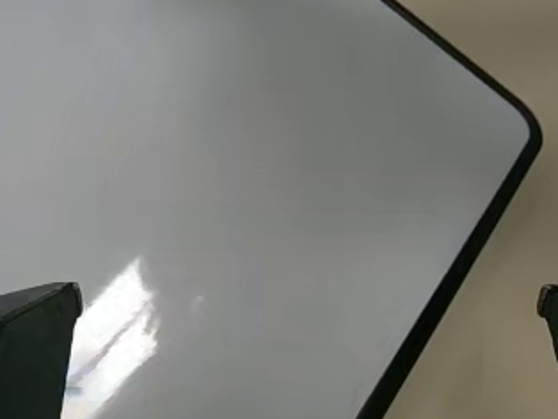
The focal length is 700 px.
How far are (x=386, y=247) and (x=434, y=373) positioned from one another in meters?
0.033

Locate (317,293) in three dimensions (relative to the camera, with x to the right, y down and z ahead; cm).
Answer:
(0.9, 1.9, 16.0)

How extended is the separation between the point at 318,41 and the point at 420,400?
0.111 m

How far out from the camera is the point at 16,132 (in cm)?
15.6

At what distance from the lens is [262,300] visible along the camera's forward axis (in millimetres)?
154

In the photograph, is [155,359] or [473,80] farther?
[473,80]

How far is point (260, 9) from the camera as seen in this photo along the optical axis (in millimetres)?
212

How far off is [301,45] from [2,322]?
0.153 m

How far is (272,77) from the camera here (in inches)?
7.77

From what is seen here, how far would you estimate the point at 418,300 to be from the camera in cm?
16.9

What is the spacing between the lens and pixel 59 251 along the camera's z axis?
0.143 m

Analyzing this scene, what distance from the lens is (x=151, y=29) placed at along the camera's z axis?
19.1 centimetres

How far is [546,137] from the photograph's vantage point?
239 mm

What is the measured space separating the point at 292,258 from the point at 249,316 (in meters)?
0.020

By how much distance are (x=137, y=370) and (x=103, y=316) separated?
0.043ft

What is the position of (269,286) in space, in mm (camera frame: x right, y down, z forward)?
(-2, 18, 157)

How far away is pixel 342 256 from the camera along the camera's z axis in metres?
0.169

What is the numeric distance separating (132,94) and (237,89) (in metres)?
0.029

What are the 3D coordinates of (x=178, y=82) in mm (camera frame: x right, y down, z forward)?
(-26, -33, 183)
